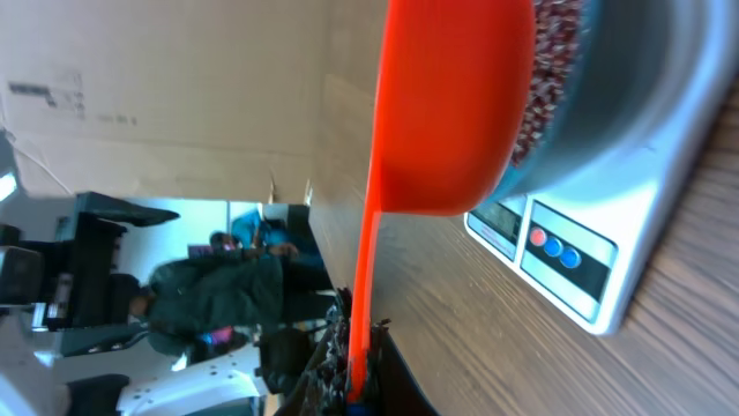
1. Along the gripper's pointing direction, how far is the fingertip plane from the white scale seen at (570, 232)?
About 13.2 cm.
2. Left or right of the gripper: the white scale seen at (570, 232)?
Right.
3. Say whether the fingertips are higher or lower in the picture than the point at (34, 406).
Higher.
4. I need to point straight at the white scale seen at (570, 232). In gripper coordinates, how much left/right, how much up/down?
Right by 12.5 cm, down by 3.9 cm.
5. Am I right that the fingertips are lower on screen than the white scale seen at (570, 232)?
Yes.
